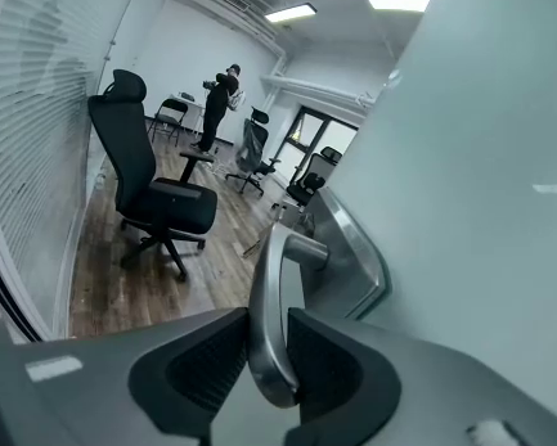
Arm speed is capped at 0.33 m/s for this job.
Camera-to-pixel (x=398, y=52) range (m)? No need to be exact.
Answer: 2.0
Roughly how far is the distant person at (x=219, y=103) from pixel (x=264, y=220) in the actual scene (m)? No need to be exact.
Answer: 1.9
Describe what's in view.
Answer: A gripper with black fingers is at a curved metal door handle, with office chairs and a standing person in the room beyond.
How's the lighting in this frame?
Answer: The room is brightly lit, with ceiling lights on and a cool tint.
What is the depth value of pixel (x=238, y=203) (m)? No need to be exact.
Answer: 2.4
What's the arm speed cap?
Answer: The cap is 0.33 m/s.
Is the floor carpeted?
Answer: No, it looks like wood planks.
